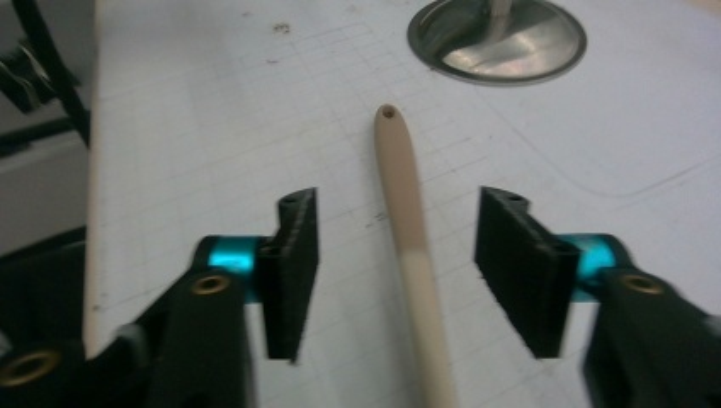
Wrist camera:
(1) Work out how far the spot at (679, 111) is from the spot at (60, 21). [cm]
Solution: 237.8cm.
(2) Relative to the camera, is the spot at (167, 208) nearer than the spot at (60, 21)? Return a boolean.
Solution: True
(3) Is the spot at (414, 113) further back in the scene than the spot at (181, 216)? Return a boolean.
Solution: True
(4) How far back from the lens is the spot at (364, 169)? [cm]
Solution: 23.7cm.
